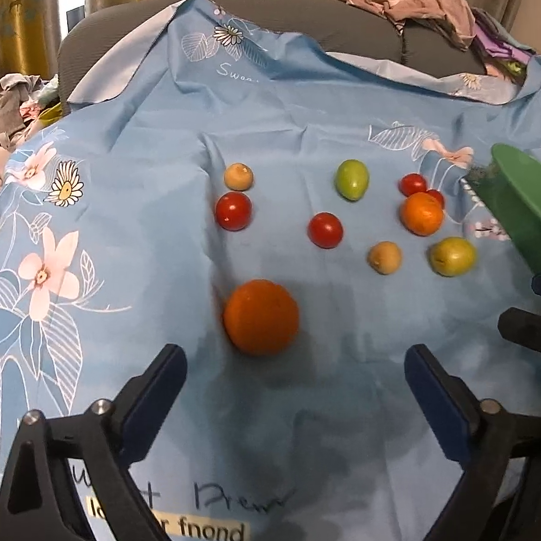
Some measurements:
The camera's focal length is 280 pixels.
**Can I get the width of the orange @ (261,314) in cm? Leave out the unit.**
4.3

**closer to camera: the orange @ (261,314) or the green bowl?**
orange

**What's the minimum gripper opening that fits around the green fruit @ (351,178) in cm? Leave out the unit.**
3.3

